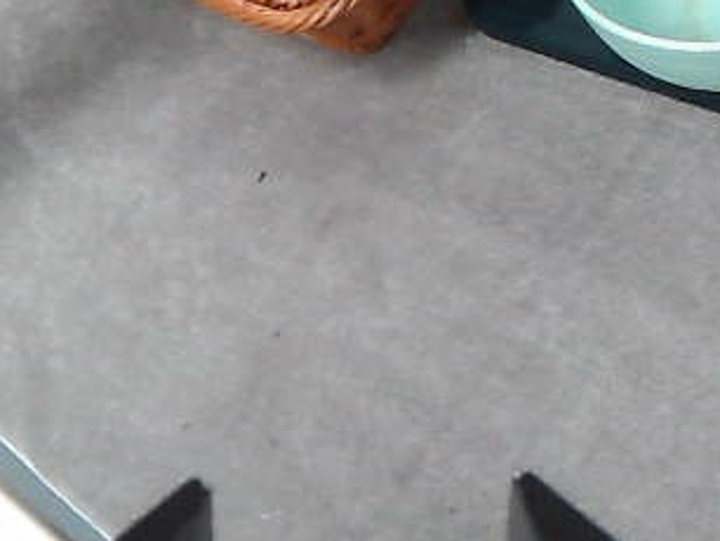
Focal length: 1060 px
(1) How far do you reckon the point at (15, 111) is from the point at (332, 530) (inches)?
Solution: 11.5 inches
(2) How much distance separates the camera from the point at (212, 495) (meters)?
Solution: 0.390 meters
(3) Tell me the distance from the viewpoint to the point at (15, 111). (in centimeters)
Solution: 53.8 centimeters
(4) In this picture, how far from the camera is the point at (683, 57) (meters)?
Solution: 0.342 meters
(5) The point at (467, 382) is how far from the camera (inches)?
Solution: 14.5 inches
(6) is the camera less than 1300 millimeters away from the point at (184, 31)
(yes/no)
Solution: yes
